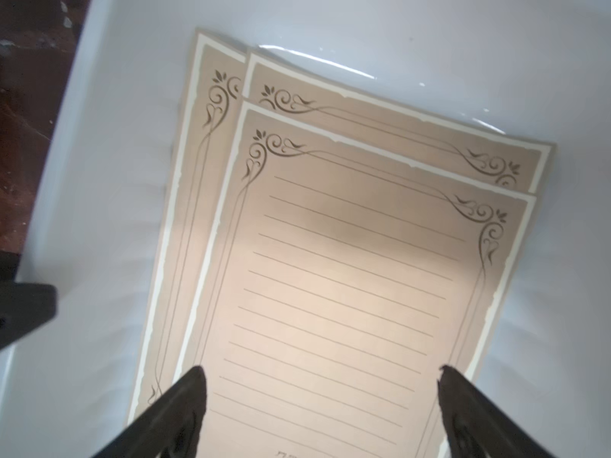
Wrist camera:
Along the camera's viewing axis, the surface at [203, 121] is 6.3 inches out.
Along the camera's viewing axis, the surface at [476, 380] is 6.2 inches out.
Along the camera's viewing axis, the surface at [405, 438] is 6.5 inches out.
Along the camera's viewing axis, the surface at [463, 288] is 6.1 inches out.
Along the camera's viewing axis, the surface at [483, 212] is 5.9 inches out.
Along the camera's viewing axis, the surface at [385, 73] is 5.5 inches out.
Measured from the camera, the surface at [314, 398] is 6.8 inches away.
Measured point to point, the surface at [385, 73] and the surface at [463, 288] are 5.1 inches apart.
